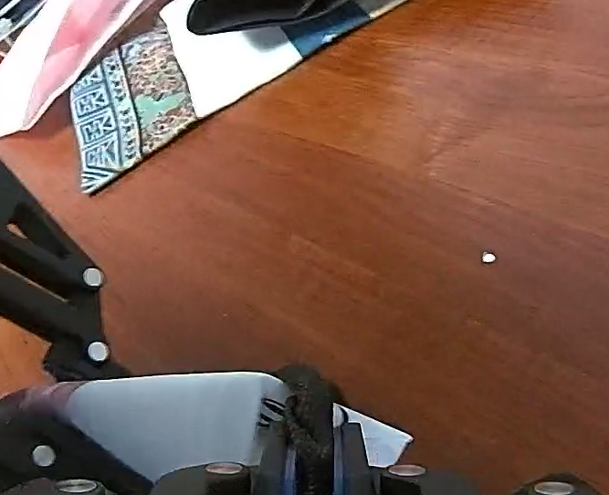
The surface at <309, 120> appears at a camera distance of 0.44 metres.
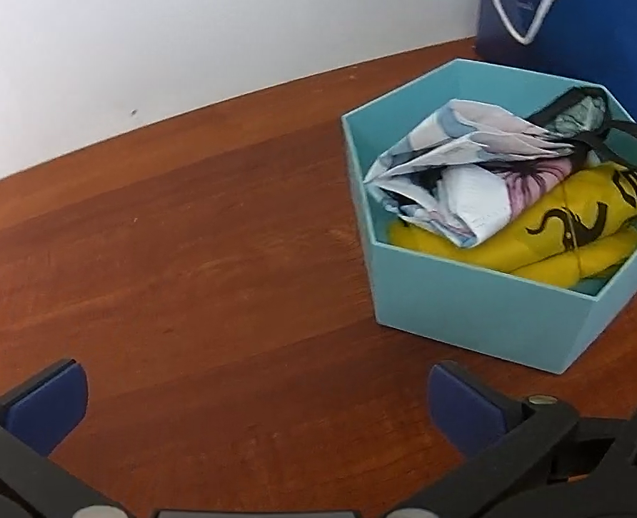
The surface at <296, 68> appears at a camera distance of 0.58 metres.
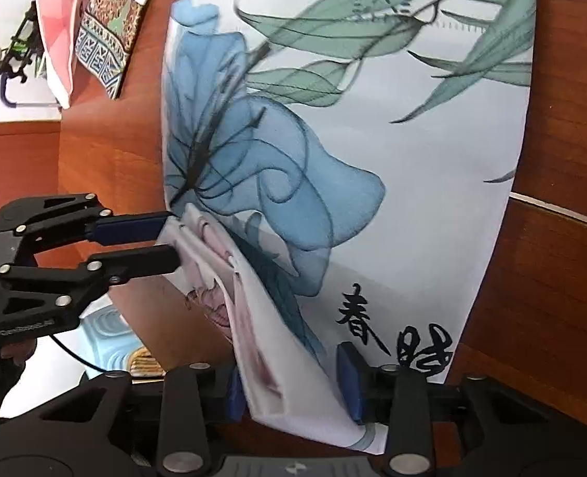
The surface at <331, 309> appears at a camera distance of 0.15 metres.
